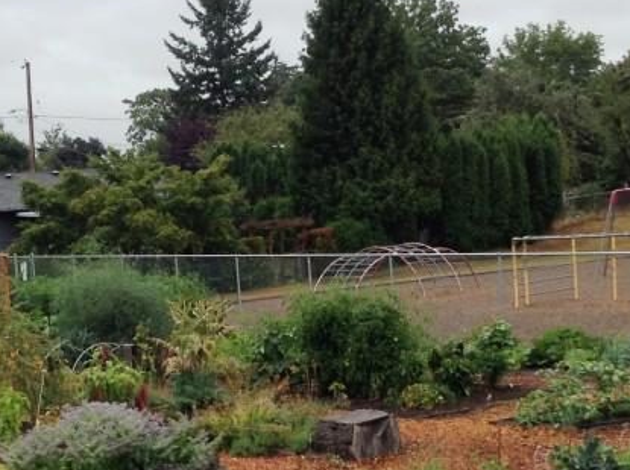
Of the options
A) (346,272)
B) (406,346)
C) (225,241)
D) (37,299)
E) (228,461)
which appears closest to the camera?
(228,461)

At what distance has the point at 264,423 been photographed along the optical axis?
10.7 meters

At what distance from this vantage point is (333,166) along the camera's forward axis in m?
34.0

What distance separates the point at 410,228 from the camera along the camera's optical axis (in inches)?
1328

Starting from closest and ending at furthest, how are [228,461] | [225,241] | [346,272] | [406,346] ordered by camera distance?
[228,461] → [406,346] → [346,272] → [225,241]

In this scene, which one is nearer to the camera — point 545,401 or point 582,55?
point 545,401

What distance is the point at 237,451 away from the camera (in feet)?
34.1

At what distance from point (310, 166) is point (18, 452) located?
26084 mm

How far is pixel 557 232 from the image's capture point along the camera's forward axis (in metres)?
37.0

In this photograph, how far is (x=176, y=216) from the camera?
30.0m

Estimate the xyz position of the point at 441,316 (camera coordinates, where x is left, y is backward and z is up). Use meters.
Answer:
(-1.93, -21.11, -1.26)

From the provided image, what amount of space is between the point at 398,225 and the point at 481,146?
3.07 metres

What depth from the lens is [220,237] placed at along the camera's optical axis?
3066 cm

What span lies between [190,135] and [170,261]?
2212 cm

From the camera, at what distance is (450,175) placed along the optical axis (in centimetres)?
3429

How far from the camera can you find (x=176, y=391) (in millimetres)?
12104

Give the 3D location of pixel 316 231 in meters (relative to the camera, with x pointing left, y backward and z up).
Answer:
(-0.02, -32.18, 0.08)

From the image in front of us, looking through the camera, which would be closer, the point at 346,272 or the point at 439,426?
the point at 439,426

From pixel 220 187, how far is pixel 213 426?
19728 mm

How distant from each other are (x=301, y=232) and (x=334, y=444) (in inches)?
921

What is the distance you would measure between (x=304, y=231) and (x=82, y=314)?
63.0ft

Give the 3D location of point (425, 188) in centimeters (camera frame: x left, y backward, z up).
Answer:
(-268, -3376, 111)

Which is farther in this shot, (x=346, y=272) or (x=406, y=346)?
(x=346, y=272)
